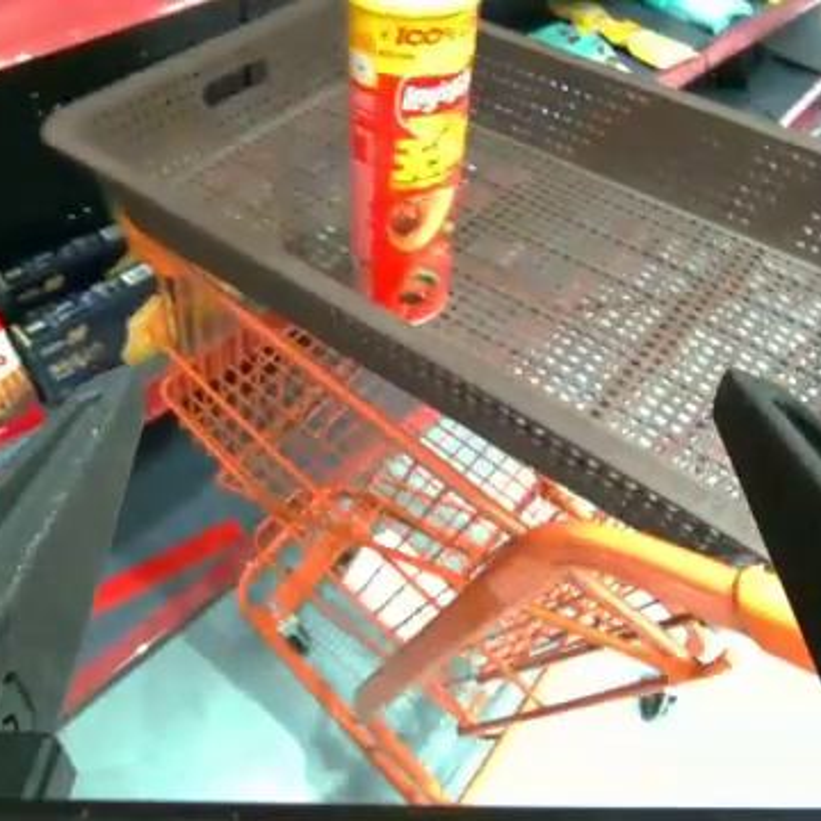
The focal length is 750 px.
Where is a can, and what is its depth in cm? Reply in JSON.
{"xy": [413, 37], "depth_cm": 33.6}
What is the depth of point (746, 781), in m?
0.973
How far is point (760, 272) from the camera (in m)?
0.520
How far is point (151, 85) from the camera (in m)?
0.532
